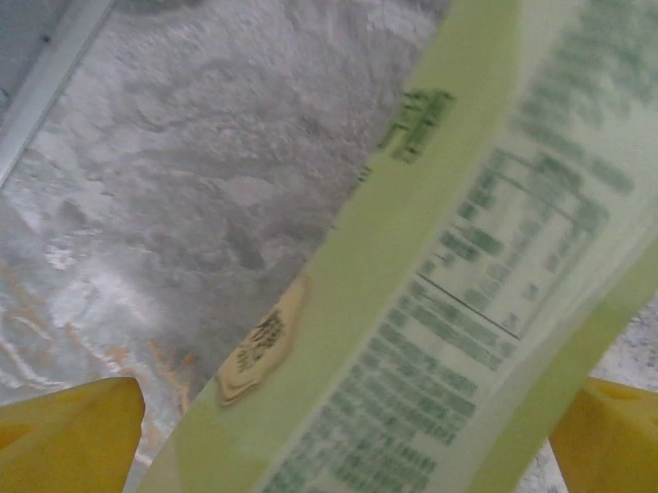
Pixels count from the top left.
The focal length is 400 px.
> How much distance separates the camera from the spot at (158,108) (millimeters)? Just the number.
119
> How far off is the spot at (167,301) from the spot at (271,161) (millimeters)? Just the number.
53
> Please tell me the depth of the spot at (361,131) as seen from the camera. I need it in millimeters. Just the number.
114
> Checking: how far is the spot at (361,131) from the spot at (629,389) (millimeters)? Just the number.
87
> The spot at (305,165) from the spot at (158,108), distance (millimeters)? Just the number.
48
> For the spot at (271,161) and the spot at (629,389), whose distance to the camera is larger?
spot at (271,161)
